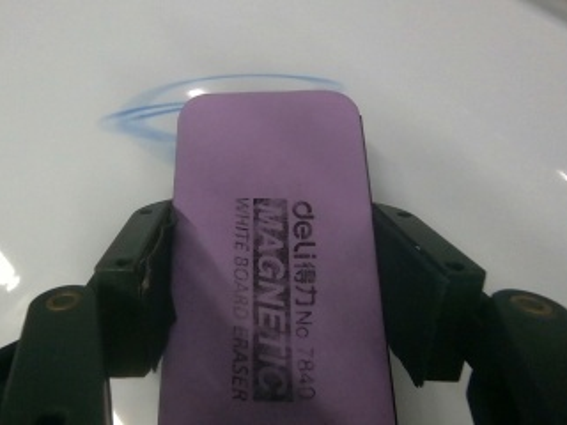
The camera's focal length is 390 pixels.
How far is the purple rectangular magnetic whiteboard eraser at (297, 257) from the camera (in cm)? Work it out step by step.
Actual span: about 4.3 cm
Edges: (174, 257), (374, 257)
Apparent span = 374 - 174 = 200 px
Depth = focal length * actual span / apparent span = 390 * 4.3 / 200 = 8.4 cm
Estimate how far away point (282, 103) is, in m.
0.093
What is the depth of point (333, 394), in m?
0.074
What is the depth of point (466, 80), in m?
0.139
